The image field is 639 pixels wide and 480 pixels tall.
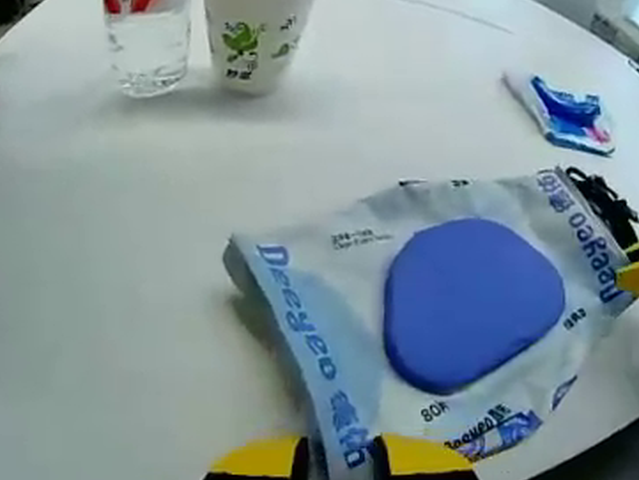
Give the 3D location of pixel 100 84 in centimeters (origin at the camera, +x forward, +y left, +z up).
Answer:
(22.3, 16.1, 11.7)

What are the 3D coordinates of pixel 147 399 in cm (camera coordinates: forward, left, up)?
(11.9, 6.5, -5.7)

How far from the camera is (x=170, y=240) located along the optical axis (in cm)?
16.1

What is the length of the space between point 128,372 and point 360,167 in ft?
0.519

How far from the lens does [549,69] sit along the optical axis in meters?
0.433

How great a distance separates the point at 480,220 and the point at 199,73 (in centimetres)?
21.2

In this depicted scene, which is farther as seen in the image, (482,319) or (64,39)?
(64,39)

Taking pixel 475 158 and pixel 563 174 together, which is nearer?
pixel 563 174

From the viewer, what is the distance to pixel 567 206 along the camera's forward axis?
0.192m

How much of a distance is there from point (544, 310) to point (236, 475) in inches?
6.23

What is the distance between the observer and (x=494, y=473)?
12.1 cm

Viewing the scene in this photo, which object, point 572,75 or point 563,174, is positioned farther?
point 572,75

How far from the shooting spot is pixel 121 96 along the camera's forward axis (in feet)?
0.711

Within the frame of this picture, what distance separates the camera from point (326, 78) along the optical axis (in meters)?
0.263

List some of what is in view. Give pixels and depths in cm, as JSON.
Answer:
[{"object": "round white table", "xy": [30, 259], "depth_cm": 14.1}]

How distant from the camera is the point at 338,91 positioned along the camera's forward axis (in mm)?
255

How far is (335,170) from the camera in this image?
204 millimetres

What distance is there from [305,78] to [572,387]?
0.263 m
